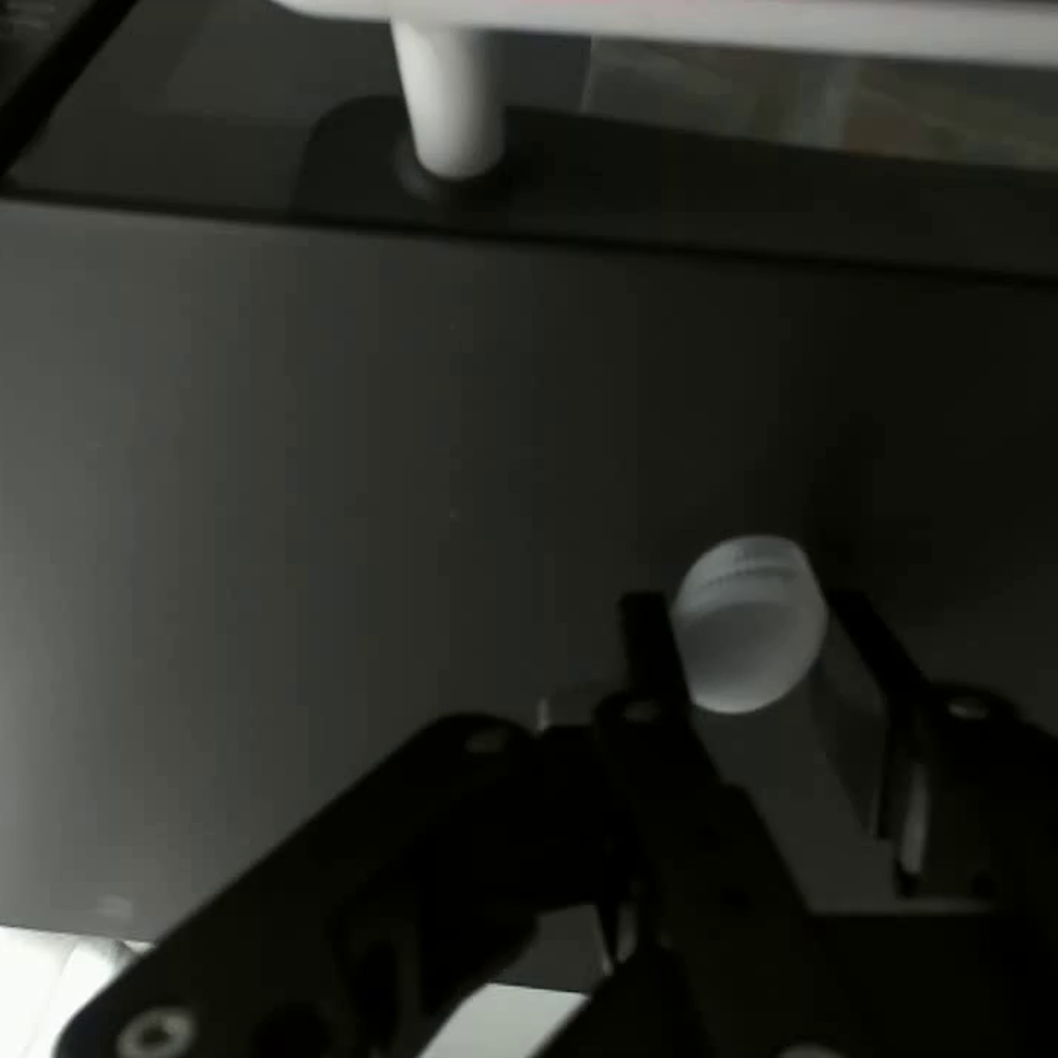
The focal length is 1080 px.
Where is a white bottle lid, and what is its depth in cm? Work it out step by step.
Position in the image: (750, 619)
Opposite edges: (728, 541), (772, 701)
Size in the image = √((772 - 728)² + (701 - 541)²) = 166 px
True size ≈ 2.5 cm
Distance from the camera = focal length · true size / size in the image = 1080 · 2.5 / 166 = 16.3 cm
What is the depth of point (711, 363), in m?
0.153
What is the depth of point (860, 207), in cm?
15.0
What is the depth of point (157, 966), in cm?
8.7
